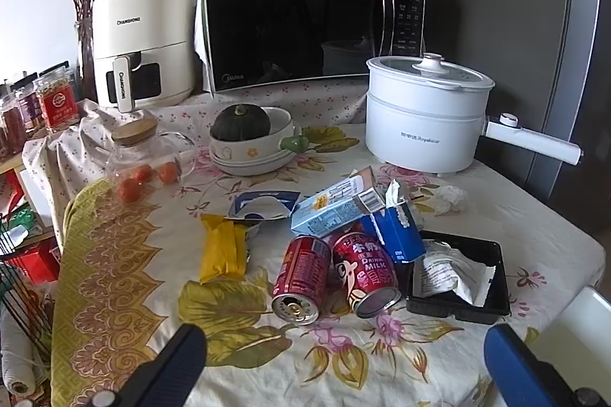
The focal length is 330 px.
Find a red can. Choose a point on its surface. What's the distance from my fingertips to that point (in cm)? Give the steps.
Where the fingertips would meet: at (343, 320), depth ~ 13.1 cm
Red can: at (300, 287), depth ~ 31.1 cm
Forward = object depth - fingertip depth = 31.1 - 13.1 = 18.0 cm
Right of the fingertips ~ -4.1 cm
Down from the fingertips ~ 1.6 cm
Distance = sqrt(forward**2 + right**2 + down**2) = sqrt(18.0**2 + (-4.1)**2 + 1.6**2) = 18.5 cm
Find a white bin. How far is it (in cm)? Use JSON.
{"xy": [594, 346], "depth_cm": 42.9}
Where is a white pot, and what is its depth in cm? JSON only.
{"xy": [426, 105], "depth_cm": 48.6}
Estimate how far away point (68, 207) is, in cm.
49.3
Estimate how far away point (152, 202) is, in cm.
49.3
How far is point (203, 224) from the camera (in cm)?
43.1
